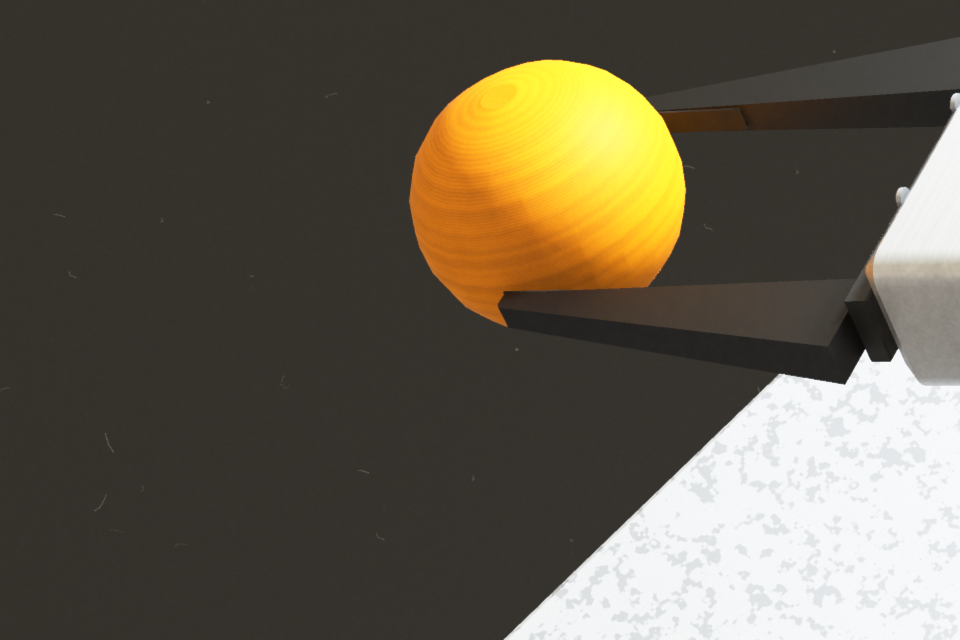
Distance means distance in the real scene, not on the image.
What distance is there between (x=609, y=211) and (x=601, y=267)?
0.55 inches

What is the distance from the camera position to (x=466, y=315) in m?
2.514

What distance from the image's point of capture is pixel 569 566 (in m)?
2.414

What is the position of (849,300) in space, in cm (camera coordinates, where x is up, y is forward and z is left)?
(0.4, 91.7, -8.2)

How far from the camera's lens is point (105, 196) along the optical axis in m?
2.600

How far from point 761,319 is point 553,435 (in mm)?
1531

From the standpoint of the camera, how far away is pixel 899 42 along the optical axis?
256.7 cm

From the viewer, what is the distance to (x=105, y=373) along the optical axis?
8.309ft

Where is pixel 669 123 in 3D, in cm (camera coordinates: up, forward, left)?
(4.9, 102.3, -4.7)

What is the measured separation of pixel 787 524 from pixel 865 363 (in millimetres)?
66

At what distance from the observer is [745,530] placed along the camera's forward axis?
1373mm

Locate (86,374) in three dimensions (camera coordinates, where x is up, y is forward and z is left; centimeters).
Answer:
(-3.4, 253.4, 24.2)

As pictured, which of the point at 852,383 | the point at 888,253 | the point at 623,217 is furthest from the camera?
the point at 852,383

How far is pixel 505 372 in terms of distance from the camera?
8.165 feet

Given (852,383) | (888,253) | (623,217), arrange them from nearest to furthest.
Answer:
(888,253), (623,217), (852,383)

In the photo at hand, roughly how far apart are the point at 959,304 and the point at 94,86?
1.787 metres

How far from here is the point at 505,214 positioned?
978 millimetres

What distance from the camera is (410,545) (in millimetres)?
2438

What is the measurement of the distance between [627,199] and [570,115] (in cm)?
2.4

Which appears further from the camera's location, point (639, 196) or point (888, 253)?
point (639, 196)

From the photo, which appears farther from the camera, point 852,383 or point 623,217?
point 852,383

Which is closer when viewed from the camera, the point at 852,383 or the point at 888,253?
the point at 888,253

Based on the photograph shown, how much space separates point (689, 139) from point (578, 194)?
158.4 centimetres
